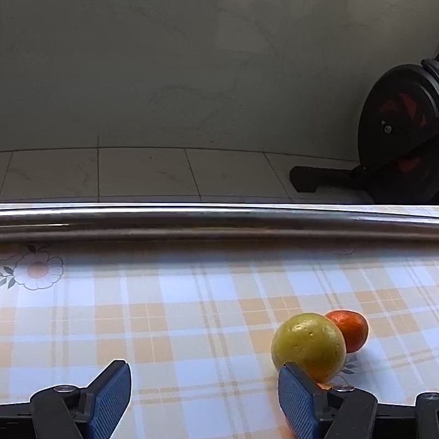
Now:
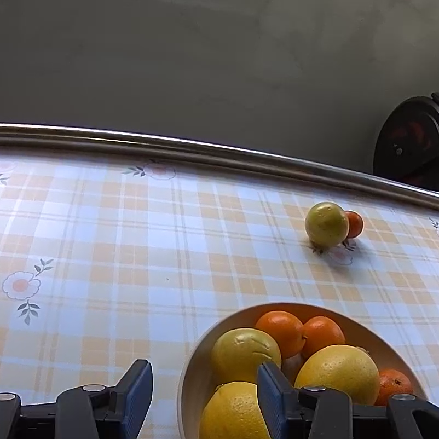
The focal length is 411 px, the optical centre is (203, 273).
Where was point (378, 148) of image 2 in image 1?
[363, 126]
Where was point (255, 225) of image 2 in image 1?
[191, 361]
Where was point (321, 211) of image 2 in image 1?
[299, 337]
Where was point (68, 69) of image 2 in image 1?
out of view
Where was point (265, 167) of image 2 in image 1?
[211, 231]
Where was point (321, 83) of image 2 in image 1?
[292, 57]
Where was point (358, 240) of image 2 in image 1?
[361, 345]
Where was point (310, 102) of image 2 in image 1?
[281, 79]
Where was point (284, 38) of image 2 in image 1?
[244, 9]
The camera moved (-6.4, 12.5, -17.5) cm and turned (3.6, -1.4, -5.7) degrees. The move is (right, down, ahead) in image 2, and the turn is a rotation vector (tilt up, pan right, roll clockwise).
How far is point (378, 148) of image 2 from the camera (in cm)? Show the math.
Same point in image 1: (363, 126)
Lens distortion: too large to triangulate
Depth ≈ 145.4 cm
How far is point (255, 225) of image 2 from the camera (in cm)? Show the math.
Same point in image 1: (191, 361)
Lens distortion: small
With the camera's turn undone = (191, 361) rotated by (-3.6, 1.4, 5.7) degrees = (191, 387)
Shift in y = 387 - 225 = 162 px
Pixels from centre = 387 - 273 = 114 px
Depth = (focal length * move down - pixels from centre * move ahead) / shift = (411 * 12.5 - 114 * (-17.5)) / 162 = (5137.5 - (-1995)) / 162 = 7132.5 / 162 = 44.0 cm
